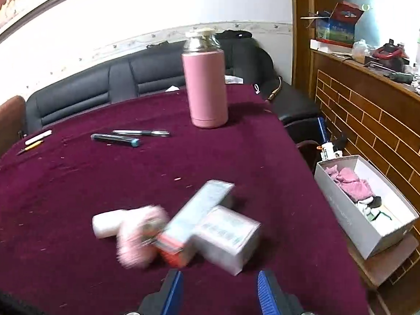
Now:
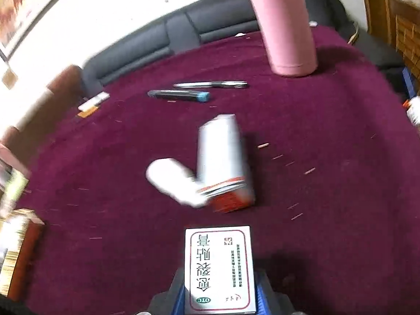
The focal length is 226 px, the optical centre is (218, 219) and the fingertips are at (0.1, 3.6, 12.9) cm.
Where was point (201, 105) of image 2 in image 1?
[133, 149]
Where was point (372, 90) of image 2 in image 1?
[271, 139]
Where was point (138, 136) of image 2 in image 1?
[80, 172]
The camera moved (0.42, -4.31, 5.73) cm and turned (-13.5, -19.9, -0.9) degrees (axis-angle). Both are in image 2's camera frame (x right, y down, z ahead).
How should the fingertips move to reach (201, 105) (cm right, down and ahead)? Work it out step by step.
In image 1: (133, 149)
Lens distortion: too large to triangulate
Estimated depth ≈ 28.2 cm
Right of the camera ≈ -2.3 cm
Down from the camera ≈ -15.6 cm
Offset = (right, down, depth) − fingertips = (-2.3, -15.6, 28.2) − (0.1, 3.6, 12.9) = (-2.4, -19.2, 15.3) cm
If I closed now, would that point be between the fingertips? no
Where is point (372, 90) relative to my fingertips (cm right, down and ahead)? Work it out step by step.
In image 1: (271, 139)
Lens distortion: too large to triangulate
Estimated depth ≈ 18.7 cm
Right of the camera ≈ 18.2 cm
Down from the camera ≈ -15.2 cm
Offset = (right, down, depth) − fingertips = (18.2, -15.2, 18.7) − (0.1, 3.6, 12.9) = (18.1, -18.8, 5.8) cm
If I closed now, would that point be between the fingertips? no
